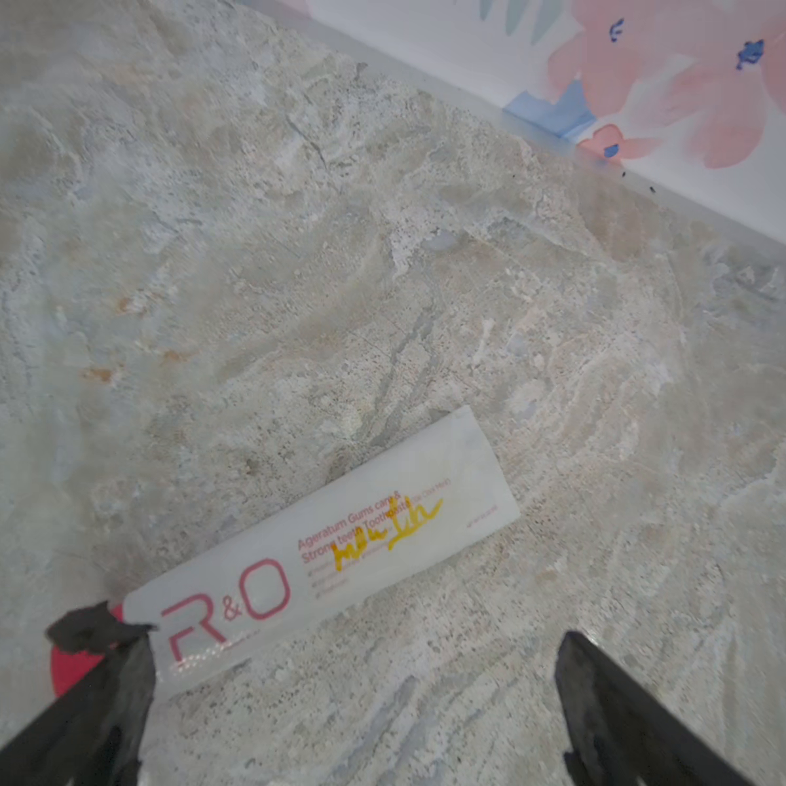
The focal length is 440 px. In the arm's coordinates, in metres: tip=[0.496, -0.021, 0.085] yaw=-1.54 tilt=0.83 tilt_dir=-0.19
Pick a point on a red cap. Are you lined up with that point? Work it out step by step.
Red cap: at (61, 671)
Spot straight below the gripper: (325, 617)
Gap right in the picture ~ -0.071 m
Gap up in the picture ~ -0.009 m
Picture right, in the arm's axes = (cos(yaw), sin(yaw)) = (cos(-1.54), sin(-1.54)) = (0.031, -1.000)
Picture up, in the arm's axes = (-sin(yaw), cos(yaw)) = (1.000, 0.031)
Move = gap right * picture right + gap up * picture up = -0.071 * (0.031, -1.000) + (-0.009) * (1.000, 0.031) = (-0.011, 0.071) m
New position = tip + move = (0.496, -0.021) + (-0.011, 0.071) = (0.485, 0.050) m
Length of the move = sqrt((-0.011)**2 + 0.071**2) = 0.072 m
Lined up (within 0.02 m)? 0.072 >= 0.02, so no
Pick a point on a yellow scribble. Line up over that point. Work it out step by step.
Yellow scribble: at (385, 538)
Spot straight below the gripper: (325, 617)
Gap right in the picture ~ 0.021 m
Gap up in the picture ~ 0.022 m
Picture right, in the arm's axes = (cos(yaw), sin(yaw)) = (cos(-1.54), sin(-1.54)) = (0.031, -1.000)
Picture up, in the arm's axes = (-sin(yaw), cos(yaw)) = (1.000, 0.031)
Move = gap right * picture right + gap up * picture up = 0.021 * (0.031, -1.000) + 0.022 * (1.000, 0.031) = (0.023, -0.020) m
New position = tip + move = (0.496, -0.021) + (0.023, -0.020) = (0.519, -0.041) m
Length of the move = sqrt(0.023**2 + (-0.020)**2) = 0.030 m
Already lined up (within 0.02 m)? 0.030 >= 0.02, so no
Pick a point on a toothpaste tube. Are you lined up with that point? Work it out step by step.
Toothpaste tube: at (324, 551)
Spot straight below the gripper: (325, 617)
Gap right in the picture ~ -0.001 m
Gap up in the picture ~ 0.019 m
Picture right, in the arm's axes = (cos(yaw), sin(yaw)) = (cos(-1.54), sin(-1.54)) = (0.031, -1.000)
Picture up, in the arm's axes = (-sin(yaw), cos(yaw)) = (1.000, 0.031)
Move = gap right * picture right + gap up * picture up = -0.001 * (0.031, -1.000) + 0.019 * (1.000, 0.031) = (0.019, 0.002) m
New position = tip + move = (0.496, -0.021) + (0.019, 0.002) = (0.515, -0.019) m
Length of the move = sqrt(0.019**2 + 0.002**2) = 0.019 m
Lined up (within 0.02 m)? 0.019 < 0.02, so yes
